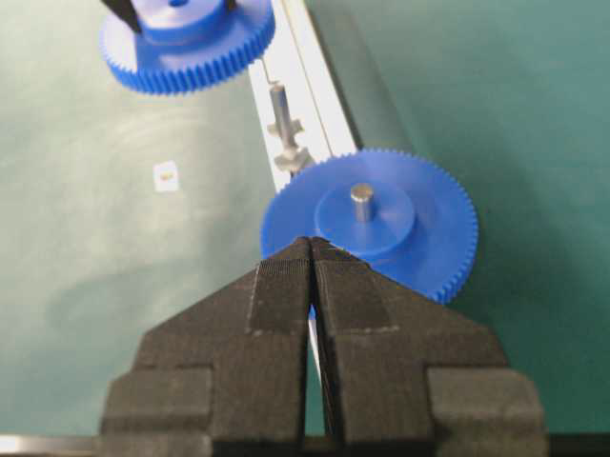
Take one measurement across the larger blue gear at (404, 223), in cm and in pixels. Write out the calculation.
Real span ≈ 11.9 cm
Edges: (282, 191), (477, 243)
Span in the image = √((477 − 282)² + (243 − 191)²) = 202 px
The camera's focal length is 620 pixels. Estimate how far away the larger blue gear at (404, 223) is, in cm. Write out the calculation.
Distance = focal length × real span ÷ span in the image = 620 × 11.9 ÷ 202 = 36.5 cm
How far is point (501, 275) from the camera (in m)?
0.375
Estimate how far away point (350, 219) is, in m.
0.345
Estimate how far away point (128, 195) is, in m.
0.474
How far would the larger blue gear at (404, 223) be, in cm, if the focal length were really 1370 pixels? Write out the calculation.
Distance = focal length × real span ÷ span in the image = 1370 × 11.9 ÷ 202 = 80.7 cm
